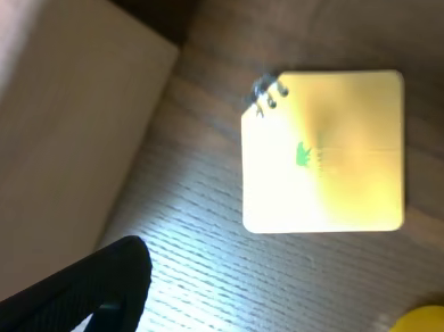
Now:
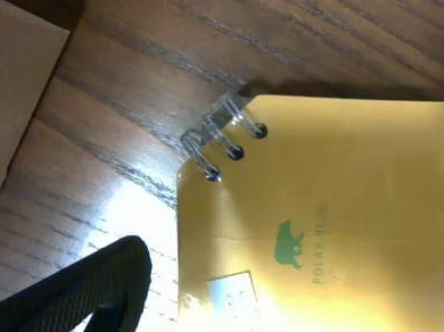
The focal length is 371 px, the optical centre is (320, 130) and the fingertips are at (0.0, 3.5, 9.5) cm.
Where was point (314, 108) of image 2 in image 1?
[313, 77]
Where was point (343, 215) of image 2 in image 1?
[332, 136]
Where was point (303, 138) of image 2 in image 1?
[308, 93]
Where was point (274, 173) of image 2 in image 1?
[294, 113]
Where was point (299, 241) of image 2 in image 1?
[308, 152]
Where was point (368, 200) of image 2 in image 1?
[345, 127]
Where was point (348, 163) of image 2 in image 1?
[333, 106]
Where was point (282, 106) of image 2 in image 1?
[296, 77]
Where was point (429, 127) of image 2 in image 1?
[377, 85]
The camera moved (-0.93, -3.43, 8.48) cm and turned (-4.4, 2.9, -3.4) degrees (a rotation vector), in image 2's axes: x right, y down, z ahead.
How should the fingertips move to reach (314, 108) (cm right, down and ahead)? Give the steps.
Same point in image 1: (313, 77)
Lens distortion: small
With the camera's turn undone = (313, 77) rotated by (4.4, -2.9, 3.4) degrees = (298, 47)
Parallax in y = 47 - 108 = -61 px
Pixels from centre = 47 - 130 = -83 px
Depth = (focal length * move down - pixels from centre * move ahead) / parallax = (371 * (-3.43) - (-83) * 8.48) / (-61) = (-1272.53 - (-703.84)) / (-61) = -568.69 / (-61) = 9.3 cm
Right of the camera = (x - centre x) * depth / focal length = (314 - 320) * 9.3 / 371 = -0.2 cm
Down from the camera = (y - centre y) * depth / focal length = (108 - 130) * 9.3 / 371 = -0.6 cm
Offset = (right, down, depth) - fingertips = (-0.2, -0.6, 9.3) - (0.0, 3.5, 9.5) = (-0.2, -4.1, -0.2) cm
Is that point where the fingertips would close? no
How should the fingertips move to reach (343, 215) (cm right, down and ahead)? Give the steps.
Same point in image 1: (332, 136)
Lens distortion: small
With the camera's turn undone = (332, 136) rotated by (4.4, -2.9, 3.4) degrees = (314, 108)
Parallax in y = 108 - 215 = -107 px
Pixels from centre = 108 - 130 = -22 px
Depth = (focal length * move down - pixels from centre * move ahead) / parallax = (371 * (-3.43) - (-22) * 8.48) / (-107) = (-1272.53 - (-186.56)) / (-107) = -1085.97 / (-107) = 10.1 cm
Right of the camera = (x - centre x) * depth / focal length = (343 - 320) * 10.1 / 371 = 0.6 cm
Down from the camera = (y - centre y) * depth / focal length = (215 - 130) * 10.1 / 371 = 2.3 cm
Offset = (right, down, depth) - fingertips = (0.6, 2.3, 10.1) - (0.0, 3.5, 9.5) = (0.6, -1.2, 0.6) cm
Is that point where the fingertips would close? maybe
